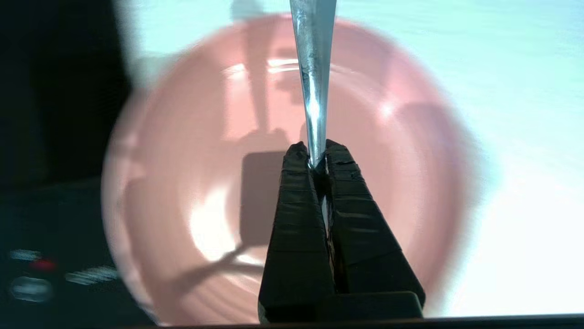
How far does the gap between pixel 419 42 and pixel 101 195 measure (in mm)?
218

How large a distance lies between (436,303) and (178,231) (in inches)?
6.68

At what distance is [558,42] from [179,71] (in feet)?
0.834

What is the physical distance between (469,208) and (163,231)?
194 millimetres

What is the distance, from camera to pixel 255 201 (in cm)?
18.1

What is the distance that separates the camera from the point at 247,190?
0.593ft

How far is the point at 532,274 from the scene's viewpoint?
20.1 cm

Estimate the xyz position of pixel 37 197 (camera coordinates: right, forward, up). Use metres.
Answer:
(-0.139, 0.161, -0.016)

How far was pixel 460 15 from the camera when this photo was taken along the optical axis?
0.656 ft

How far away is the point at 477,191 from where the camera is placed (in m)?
0.198

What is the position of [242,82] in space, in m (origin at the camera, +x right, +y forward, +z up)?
(-0.029, 0.175, 0.050)

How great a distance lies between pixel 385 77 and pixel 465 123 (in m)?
0.066

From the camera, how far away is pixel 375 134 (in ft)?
0.619

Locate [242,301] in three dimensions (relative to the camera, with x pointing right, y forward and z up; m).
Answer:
(-0.029, 0.176, -0.079)

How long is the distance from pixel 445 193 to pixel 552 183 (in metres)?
0.086

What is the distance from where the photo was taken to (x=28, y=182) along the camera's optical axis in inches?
6.33

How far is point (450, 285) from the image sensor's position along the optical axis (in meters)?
0.194

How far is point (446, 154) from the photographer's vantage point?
182 mm
